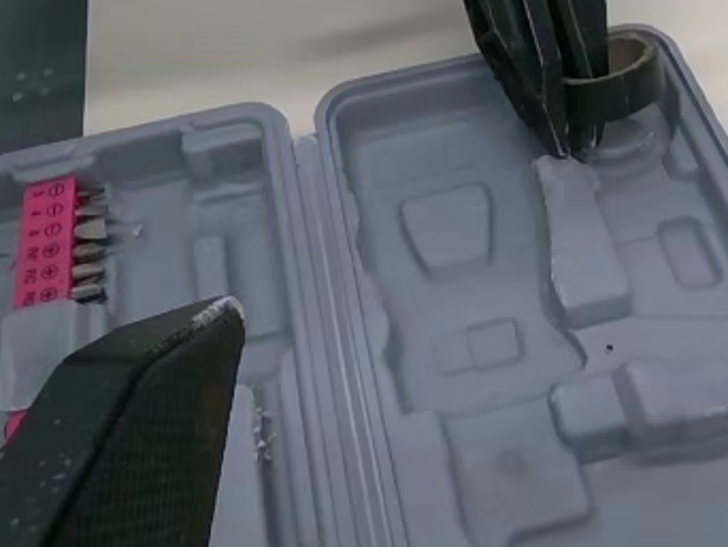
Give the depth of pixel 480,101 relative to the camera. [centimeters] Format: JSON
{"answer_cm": 27.4}
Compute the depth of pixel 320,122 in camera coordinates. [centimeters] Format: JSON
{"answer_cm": 26.6}
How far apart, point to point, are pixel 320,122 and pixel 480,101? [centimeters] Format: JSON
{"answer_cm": 5.3}
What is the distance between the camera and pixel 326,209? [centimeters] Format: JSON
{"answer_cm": 24.7}
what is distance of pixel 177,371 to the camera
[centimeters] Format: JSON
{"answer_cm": 8.1}
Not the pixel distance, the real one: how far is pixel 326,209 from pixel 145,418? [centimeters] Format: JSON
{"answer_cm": 17.7}
